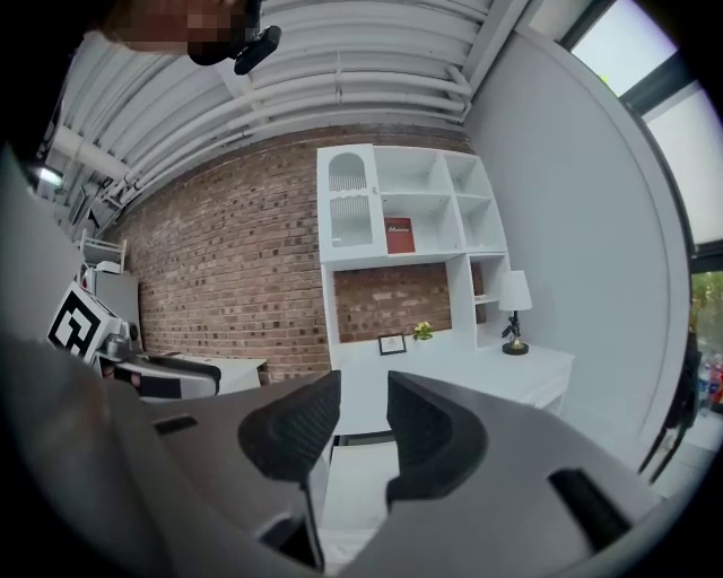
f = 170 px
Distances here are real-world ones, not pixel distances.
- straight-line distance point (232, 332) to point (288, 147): 61.4 inches
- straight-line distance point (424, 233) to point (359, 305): 24.3 inches
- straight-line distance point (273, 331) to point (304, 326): 8.7 inches
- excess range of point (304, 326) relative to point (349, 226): 11.5 inches
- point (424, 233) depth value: 40.4 inches
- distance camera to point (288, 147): 44.7 inches
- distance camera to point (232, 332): 40.5 inches
